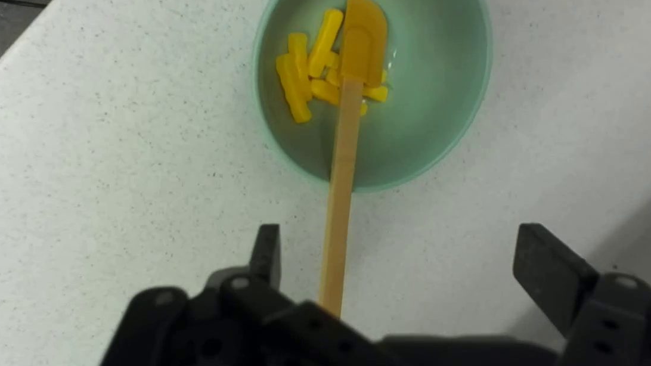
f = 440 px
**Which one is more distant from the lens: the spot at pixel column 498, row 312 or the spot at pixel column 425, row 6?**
spot at pixel column 498, row 312

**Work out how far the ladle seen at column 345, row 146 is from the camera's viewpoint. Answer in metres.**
0.301

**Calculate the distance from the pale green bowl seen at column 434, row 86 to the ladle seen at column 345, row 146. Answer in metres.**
0.103

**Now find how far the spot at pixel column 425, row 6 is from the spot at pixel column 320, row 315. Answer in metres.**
0.295

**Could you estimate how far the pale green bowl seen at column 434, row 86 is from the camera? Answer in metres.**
0.351

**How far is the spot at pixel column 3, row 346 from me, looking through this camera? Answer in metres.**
0.366

